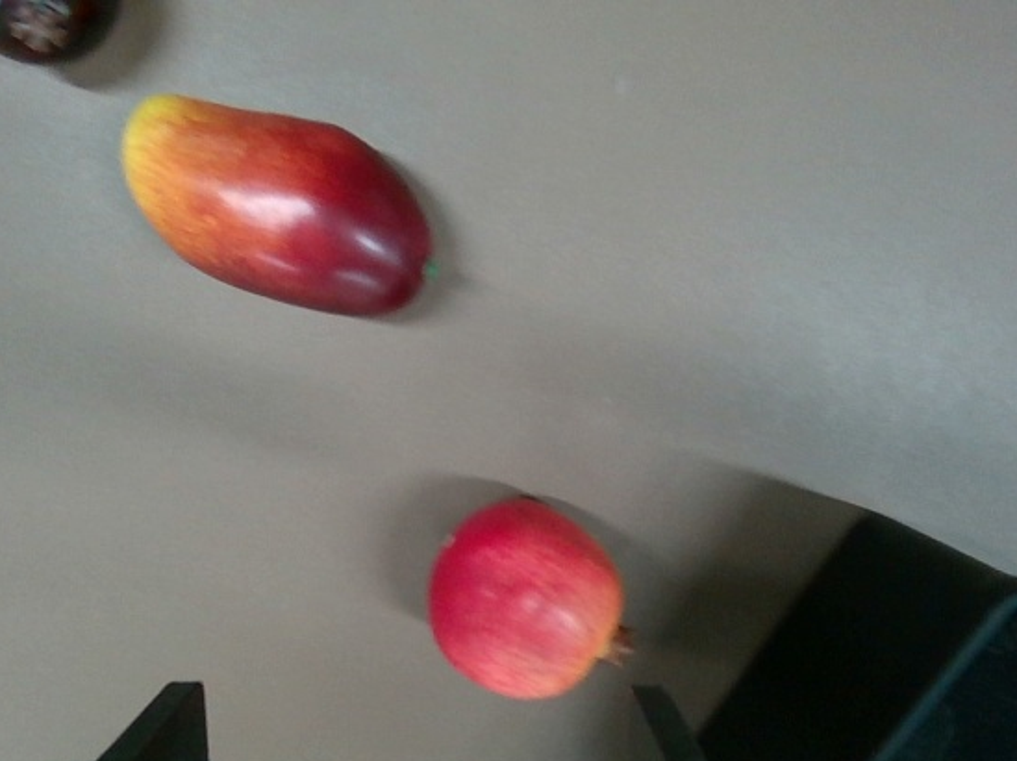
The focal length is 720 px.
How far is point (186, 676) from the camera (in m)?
0.358
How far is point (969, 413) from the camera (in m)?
0.306
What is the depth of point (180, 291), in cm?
30.9
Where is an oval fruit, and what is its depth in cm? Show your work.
Pixel: (280, 204)
Edge pixels: (125, 172), (431, 240)
Size in the image = √((431 − 125)² + (240 − 172)²) = 313 px
Physical size ≈ 11.3 cm
Distance = focal length × physical size / size in the image = 720 × 11.3 / 313 = 26.0 cm
